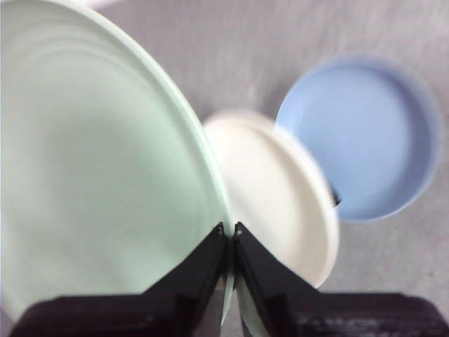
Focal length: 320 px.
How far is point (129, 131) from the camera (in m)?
0.151
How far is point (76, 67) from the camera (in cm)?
14.7
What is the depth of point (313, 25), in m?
0.597
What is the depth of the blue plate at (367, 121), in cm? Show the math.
Real span ≈ 18.3 cm
Edge pixels: (324, 65), (414, 199)
Span in pixels = √((414 - 324)² + (199 - 65)²) = 161 px
Distance from the camera = focal length × real span / span in pixels = 320 × 18.3 / 161 = 36.4 cm
